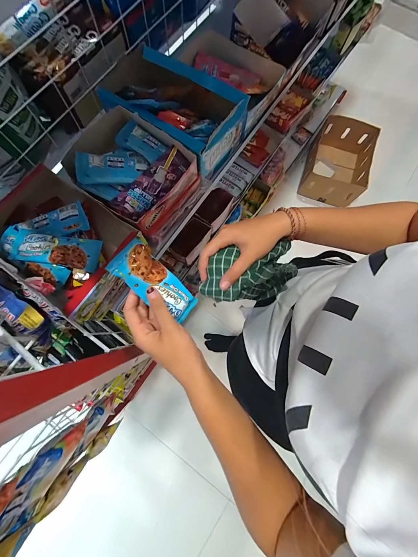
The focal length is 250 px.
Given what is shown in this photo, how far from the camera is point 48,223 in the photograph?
381mm

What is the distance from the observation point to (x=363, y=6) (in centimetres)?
85.1

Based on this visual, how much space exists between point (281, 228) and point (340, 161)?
1.534 metres

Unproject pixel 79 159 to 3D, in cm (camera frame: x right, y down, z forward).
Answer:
(-20.2, -18.8, 36.8)

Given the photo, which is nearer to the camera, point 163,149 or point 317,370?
point 317,370

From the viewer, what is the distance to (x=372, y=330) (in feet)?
0.738

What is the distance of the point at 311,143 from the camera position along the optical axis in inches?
53.72

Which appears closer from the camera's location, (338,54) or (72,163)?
(72,163)

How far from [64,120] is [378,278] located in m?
0.610

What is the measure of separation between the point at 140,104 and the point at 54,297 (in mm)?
351

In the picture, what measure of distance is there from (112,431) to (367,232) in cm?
51.6

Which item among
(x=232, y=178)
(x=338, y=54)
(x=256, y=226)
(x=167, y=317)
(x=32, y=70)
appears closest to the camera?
(x=167, y=317)

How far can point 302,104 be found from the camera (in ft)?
2.975

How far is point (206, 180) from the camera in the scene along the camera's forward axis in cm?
44.7

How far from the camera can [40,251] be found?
14.20 inches

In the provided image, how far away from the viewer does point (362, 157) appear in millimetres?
1445

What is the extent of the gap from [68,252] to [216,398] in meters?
0.286

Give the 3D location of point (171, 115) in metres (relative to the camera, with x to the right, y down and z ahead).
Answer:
(-0.064, -0.279, 0.402)

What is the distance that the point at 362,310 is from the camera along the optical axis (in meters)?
0.236

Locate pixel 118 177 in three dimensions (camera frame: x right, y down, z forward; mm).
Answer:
(-146, -164, 384)

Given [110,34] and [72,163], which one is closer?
[72,163]

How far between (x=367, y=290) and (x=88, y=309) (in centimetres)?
35.0

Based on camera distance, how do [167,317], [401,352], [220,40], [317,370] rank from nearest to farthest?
[401,352] → [317,370] → [167,317] → [220,40]
